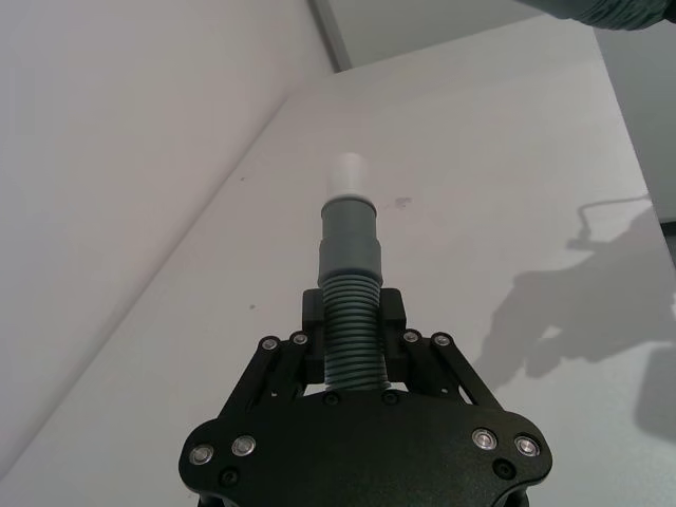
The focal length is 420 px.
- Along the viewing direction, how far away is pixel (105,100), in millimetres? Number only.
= 442
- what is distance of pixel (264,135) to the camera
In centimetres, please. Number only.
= 67
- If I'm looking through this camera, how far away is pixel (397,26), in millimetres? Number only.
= 838
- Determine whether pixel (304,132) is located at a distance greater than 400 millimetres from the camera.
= yes
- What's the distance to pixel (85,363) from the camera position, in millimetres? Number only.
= 408
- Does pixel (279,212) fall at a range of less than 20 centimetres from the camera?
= no
